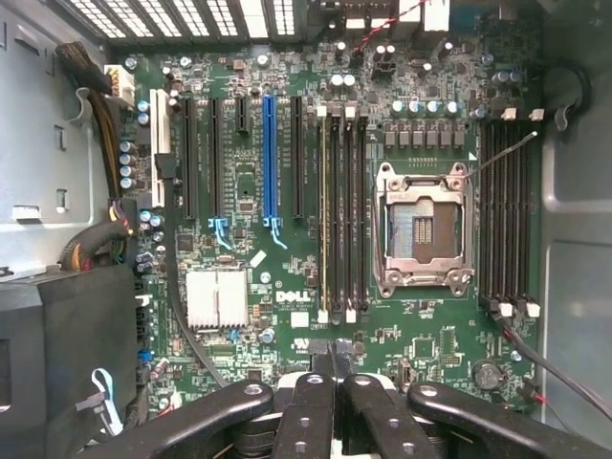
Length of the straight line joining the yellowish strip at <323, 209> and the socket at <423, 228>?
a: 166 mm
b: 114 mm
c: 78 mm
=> c: 78 mm
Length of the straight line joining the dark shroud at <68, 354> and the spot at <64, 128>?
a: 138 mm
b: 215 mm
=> a: 138 mm
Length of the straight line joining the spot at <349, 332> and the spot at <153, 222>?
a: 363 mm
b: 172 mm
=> b: 172 mm
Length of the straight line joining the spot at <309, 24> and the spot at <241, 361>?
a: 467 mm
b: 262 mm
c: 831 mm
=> b: 262 mm
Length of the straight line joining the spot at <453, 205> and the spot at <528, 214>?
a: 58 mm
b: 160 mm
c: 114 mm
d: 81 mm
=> a: 58 mm
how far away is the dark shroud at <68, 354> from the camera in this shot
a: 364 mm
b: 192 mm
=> b: 192 mm
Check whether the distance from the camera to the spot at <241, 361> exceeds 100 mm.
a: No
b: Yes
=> b: Yes
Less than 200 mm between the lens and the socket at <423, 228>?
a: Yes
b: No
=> b: No
